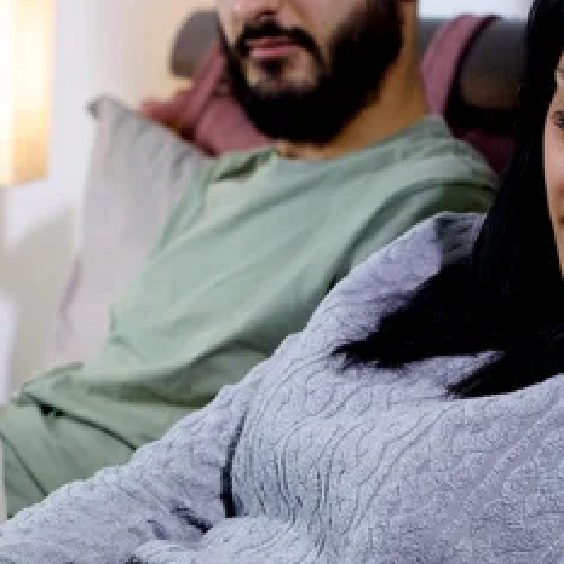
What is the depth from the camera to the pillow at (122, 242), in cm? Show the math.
Edges: (112, 97), (68, 364)
Actual size across the view ≈ 34.9 cm
Size in pixels = √((112 − 68)² + (364 − 97)²) = 271 px
Focal length ≈ 1860 px
Distance from the camera = focal length × actual size ÷ size in pixels = 1860 × 34.9 ÷ 271 = 239.5 cm
